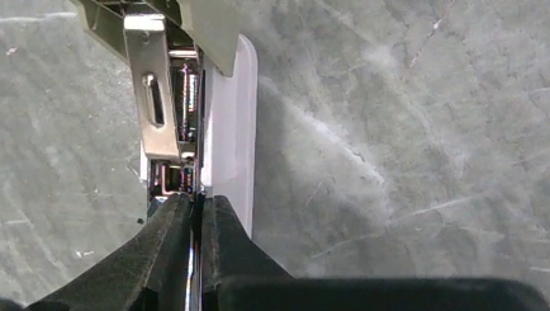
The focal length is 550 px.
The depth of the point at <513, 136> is 0.157 metres.
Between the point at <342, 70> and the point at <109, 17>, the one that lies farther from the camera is the point at <342, 70>.
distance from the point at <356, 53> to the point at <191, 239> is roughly 0.072 metres
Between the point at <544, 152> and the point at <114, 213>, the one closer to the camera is the point at <544, 152>.
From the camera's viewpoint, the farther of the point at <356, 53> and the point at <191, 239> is the point at <356, 53>.
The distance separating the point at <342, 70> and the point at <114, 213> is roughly 0.089 metres.
